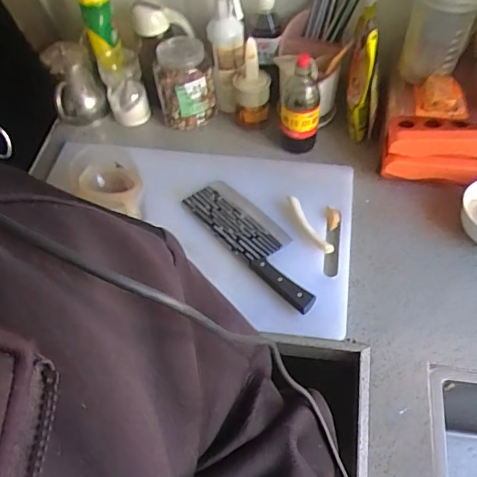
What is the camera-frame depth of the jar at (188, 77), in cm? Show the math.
Opposite edges: (177, 35), (194, 128)
Physical span parallel to the image plane ~ 18.2 cm
Span in pixels = sqrt((194 - 177)**2 + (128 - 35)**2) = 95 px
Focal length ~ 470 px
Depth = focal length * physical span / span in pixels = 470 * 18.2 / 95 = 90.0 cm
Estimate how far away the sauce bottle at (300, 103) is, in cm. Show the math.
Opposite edges: (300, 53), (299, 154)
Physical span parallel to the image plane ~ 17.9 cm
Span in pixels = sqrt((300 - 299)**2 + (154 - 53)**2) = 101 px
Depth = focal length * physical span / span in pixels = 470 * 17.9 / 101 = 83.3 cm
